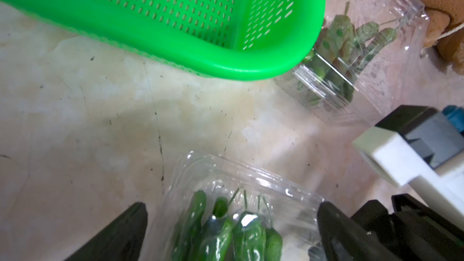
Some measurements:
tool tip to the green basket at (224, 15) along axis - 16.7 centimetres
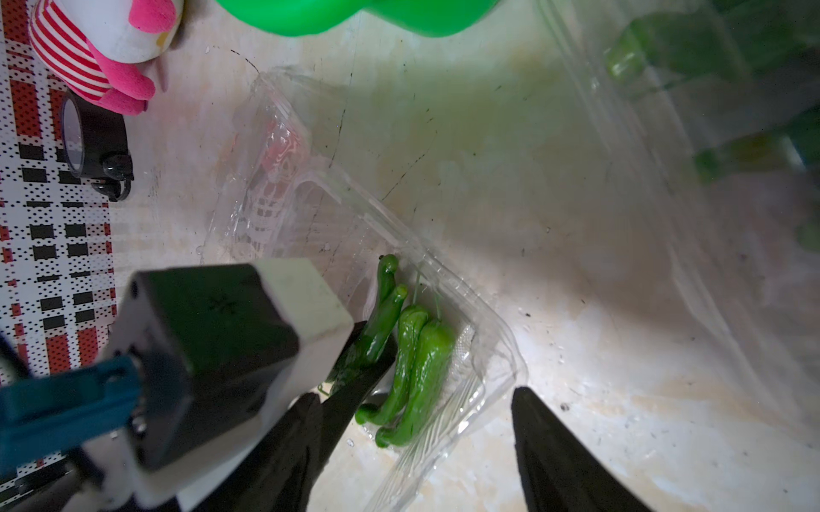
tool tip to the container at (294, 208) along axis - 15.7 centimetres
